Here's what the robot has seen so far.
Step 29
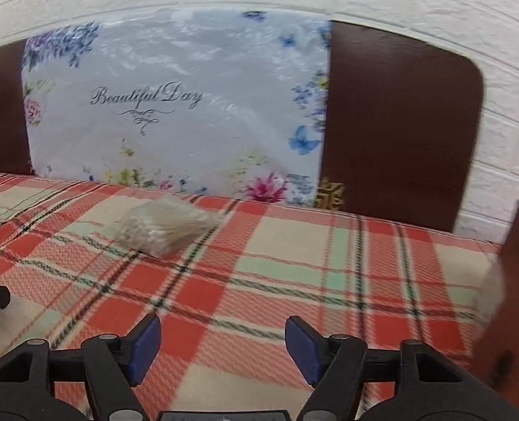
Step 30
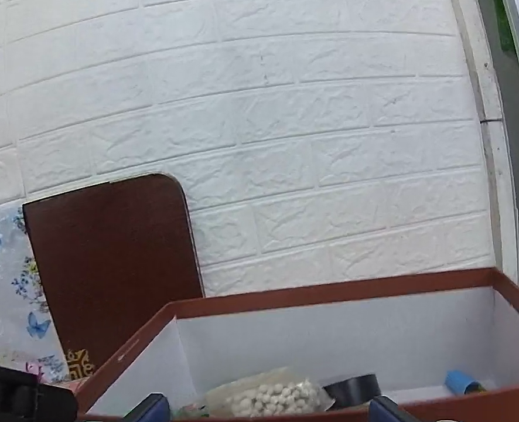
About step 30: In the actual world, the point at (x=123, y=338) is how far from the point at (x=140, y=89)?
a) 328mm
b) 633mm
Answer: a
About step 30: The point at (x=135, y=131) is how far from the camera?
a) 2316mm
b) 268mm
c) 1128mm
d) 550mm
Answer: d
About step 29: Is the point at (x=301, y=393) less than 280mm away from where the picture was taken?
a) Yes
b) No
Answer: a
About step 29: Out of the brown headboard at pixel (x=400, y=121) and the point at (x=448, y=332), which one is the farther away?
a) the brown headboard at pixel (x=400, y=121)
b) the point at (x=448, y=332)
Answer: a
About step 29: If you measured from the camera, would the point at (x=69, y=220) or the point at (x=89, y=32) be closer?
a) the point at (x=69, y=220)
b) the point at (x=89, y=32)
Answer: a
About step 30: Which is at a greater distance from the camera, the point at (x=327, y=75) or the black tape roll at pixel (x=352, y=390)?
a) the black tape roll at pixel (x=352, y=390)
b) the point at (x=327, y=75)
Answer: b
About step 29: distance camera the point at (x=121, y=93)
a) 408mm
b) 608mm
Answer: a
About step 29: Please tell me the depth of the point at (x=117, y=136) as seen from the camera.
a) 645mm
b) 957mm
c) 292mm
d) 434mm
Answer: d
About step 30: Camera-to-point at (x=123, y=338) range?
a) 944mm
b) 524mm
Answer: b
